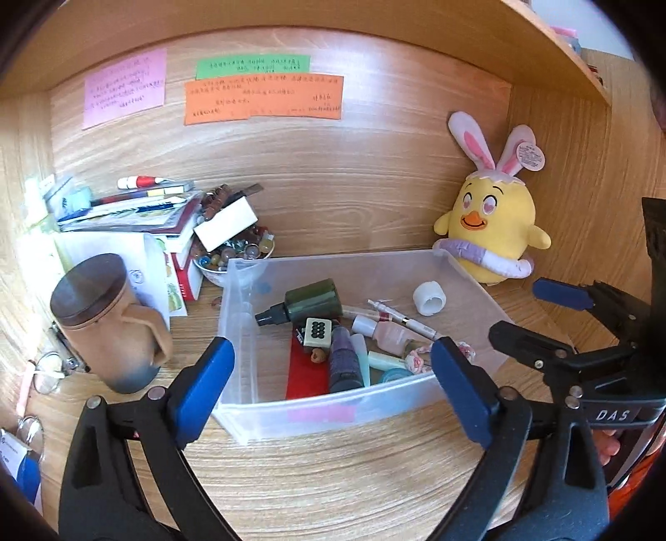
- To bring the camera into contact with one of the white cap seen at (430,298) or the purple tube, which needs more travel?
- The white cap
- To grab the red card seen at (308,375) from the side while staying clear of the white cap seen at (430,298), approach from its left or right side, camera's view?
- Left
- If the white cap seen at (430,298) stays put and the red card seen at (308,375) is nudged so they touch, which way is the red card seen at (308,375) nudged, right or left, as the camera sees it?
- Right
